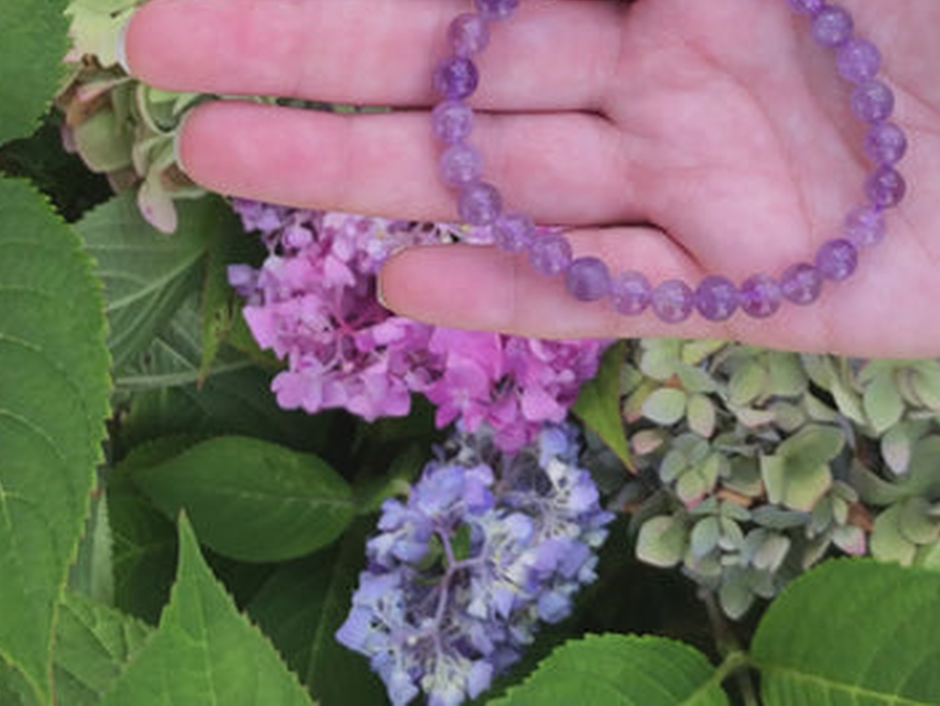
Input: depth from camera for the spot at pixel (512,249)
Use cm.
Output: 40.7
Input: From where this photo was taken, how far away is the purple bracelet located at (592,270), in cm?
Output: 40.4
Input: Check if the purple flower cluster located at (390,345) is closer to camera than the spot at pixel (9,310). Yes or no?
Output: no
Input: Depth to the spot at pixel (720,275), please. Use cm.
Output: 42.0
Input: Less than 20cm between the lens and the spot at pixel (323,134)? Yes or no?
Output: no
